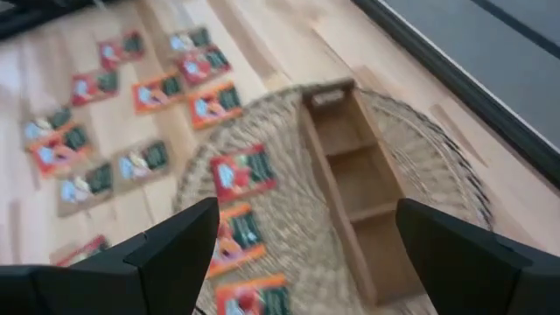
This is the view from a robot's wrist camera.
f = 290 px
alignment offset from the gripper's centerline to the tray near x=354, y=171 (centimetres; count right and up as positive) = +7.8, -7.8
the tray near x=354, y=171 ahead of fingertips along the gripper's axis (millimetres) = 221
